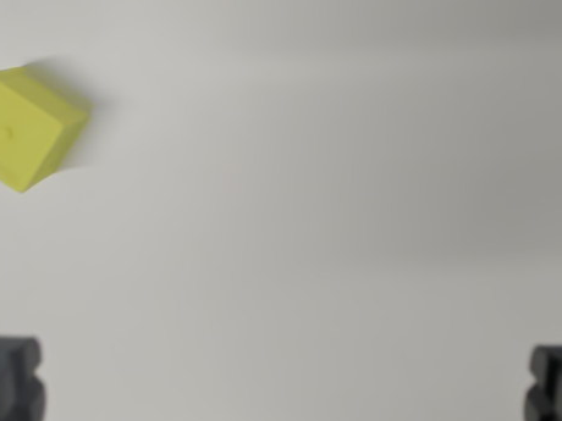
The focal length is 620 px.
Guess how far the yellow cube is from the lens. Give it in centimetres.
38.2
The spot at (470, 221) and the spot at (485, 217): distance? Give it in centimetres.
1.1
